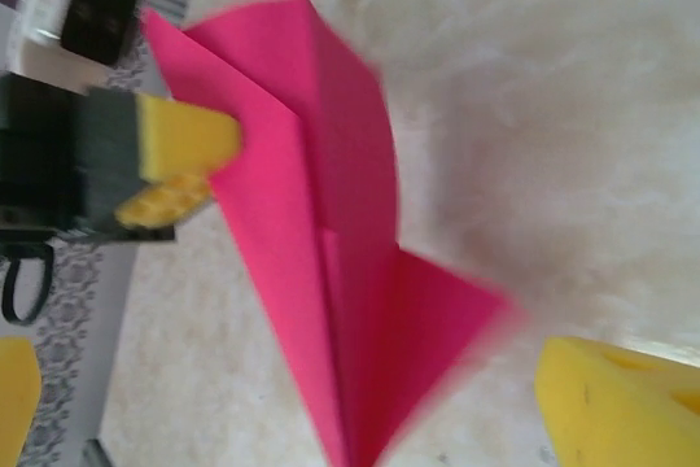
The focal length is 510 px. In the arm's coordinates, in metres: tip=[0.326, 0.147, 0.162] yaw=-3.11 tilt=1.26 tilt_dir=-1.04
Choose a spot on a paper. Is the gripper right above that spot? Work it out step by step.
Paper: pixel (372, 322)
Going straight down, the gripper lands at: (673, 406)
Error right in the picture ≈ -0.051 m
Error up in the picture ≈ 0.028 m
Picture right, in the arm's axes = (cos(yaw), sin(yaw)) = (cos(-3.11), sin(-3.11)) = (-1.000, -0.032)
Picture up, in the arm's axes = (-sin(yaw), cos(yaw)) = (0.032, -1.000)
Move = error right * picture right + error up * picture up = -0.051 * (-1.000, -0.032) + 0.028 * (0.032, -1.000) = (0.052, -0.026) m
New position = tip + move = (0.326, 0.147) + (0.052, -0.026) = (0.378, 0.121) m
Distance to move = sqrt(0.052^2 + (-0.026)^2) = 0.058 m
Lined up (within 0.02 m)? 0.058 >= 0.02, so no
